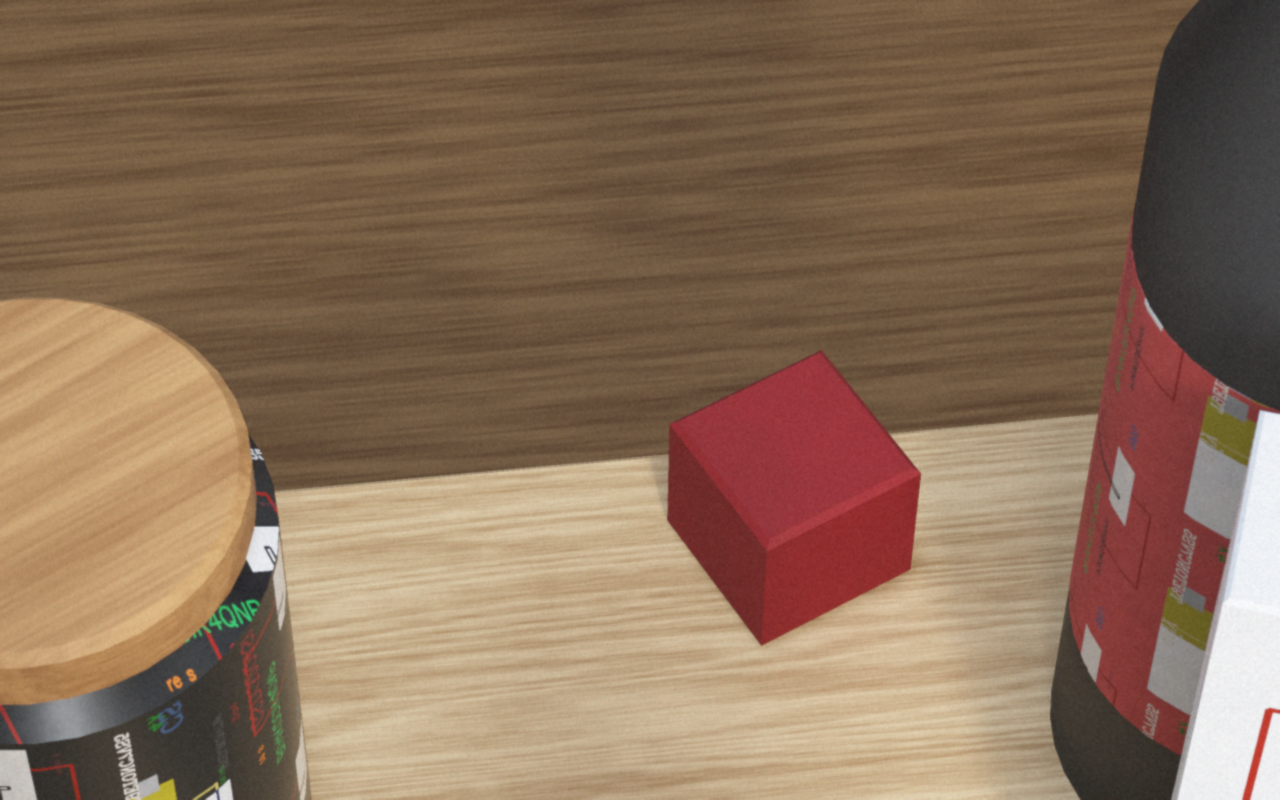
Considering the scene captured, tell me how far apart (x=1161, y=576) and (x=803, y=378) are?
116 mm

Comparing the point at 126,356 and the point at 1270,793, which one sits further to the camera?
the point at 126,356

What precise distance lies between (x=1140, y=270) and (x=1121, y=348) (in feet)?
0.081

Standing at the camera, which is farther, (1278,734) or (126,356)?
(126,356)

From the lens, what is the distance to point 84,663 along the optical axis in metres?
0.634

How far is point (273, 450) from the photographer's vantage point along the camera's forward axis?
1.640m

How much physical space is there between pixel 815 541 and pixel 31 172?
102.7 cm

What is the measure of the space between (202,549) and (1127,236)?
1.116 meters

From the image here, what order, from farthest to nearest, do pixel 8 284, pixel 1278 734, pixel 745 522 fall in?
pixel 8 284
pixel 745 522
pixel 1278 734

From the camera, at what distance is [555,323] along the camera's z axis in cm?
168.3

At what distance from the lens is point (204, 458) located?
0.654m

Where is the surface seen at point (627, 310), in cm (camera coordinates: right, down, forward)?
(-0.6, -4.0, 168.8)

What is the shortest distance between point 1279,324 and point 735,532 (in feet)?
0.577

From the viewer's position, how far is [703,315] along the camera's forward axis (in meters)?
1.686

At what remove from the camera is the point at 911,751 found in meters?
0.769

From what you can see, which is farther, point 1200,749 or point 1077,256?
point 1077,256

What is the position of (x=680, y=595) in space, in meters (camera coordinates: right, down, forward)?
(0.008, 0.041, 0.791)

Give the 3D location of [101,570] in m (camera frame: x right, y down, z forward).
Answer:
(-0.090, 0.029, 0.640)

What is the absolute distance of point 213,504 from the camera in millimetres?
649

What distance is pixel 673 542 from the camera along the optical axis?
0.799m

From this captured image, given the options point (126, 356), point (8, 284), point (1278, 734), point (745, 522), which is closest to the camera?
point (1278, 734)

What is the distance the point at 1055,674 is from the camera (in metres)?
0.767

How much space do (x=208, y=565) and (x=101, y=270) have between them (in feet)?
3.521
